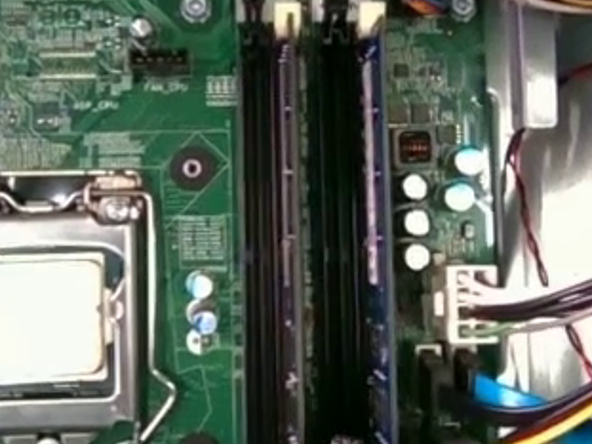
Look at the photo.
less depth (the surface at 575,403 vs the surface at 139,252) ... the surface at 575,403
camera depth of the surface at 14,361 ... 19.1 cm
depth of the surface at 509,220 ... 21.6 cm
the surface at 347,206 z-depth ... 19.4 cm
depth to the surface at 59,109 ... 19.8 cm
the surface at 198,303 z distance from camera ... 19.9 cm
